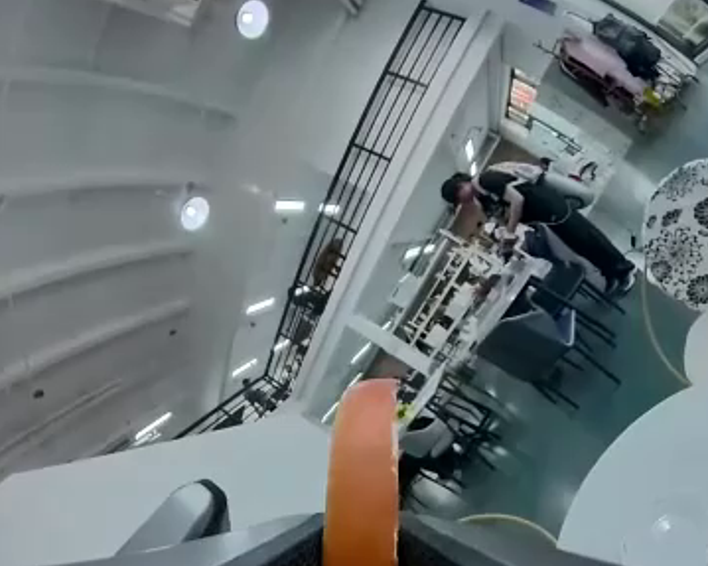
**Along the camera's depth axis, how much farther is pixel (x=115, y=375) than pixel (x=395, y=162)?**
approximately 68 centimeters

**What's the z-distance of pixel (x=221, y=227) from the camera?**
approximately 628 centimeters

**Determine whether pixel (x=316, y=101) or pixel (x=290, y=476) is closer to the camera.**
pixel (x=290, y=476)

**camera to pixel (x=428, y=460) distance pls**
approximately 223 centimeters

**Estimate, in the real 3D scene, the distance from pixel (x=290, y=476) to pixel (x=395, y=162).**
approximately 449 centimeters

**Camera distance of pixel (x=231, y=296)?**
approximately 675 centimeters

